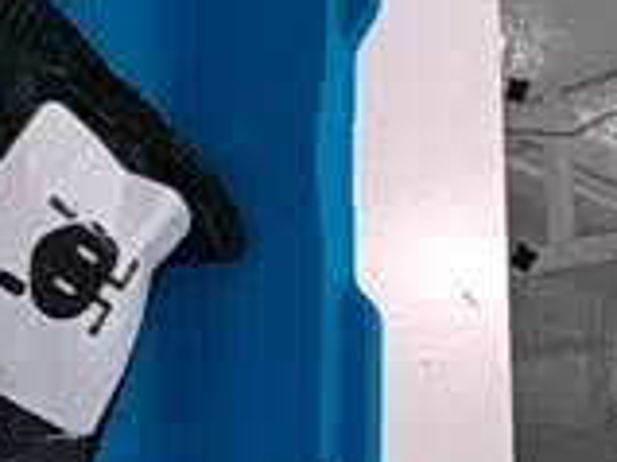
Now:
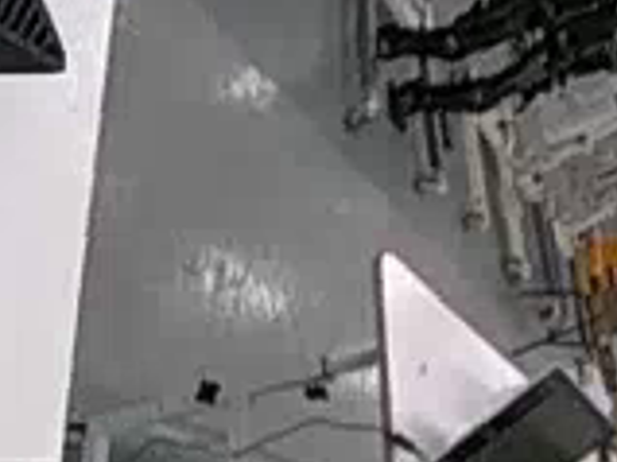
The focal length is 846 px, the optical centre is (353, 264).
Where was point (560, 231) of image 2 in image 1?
out of view
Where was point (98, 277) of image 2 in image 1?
out of view
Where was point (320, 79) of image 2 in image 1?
out of view
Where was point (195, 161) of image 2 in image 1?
out of view
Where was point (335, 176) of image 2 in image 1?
out of view
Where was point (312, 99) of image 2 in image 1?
out of view
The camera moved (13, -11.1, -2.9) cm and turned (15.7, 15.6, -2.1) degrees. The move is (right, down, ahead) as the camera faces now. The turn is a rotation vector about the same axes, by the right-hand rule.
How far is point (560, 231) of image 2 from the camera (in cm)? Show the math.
Same point in image 1: out of view, so can't triangulate
Depth by eye ~ 586.6 cm
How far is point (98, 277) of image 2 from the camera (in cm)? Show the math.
Same point in image 1: out of view, so can't triangulate
Depth by eye ~ 168.4 cm
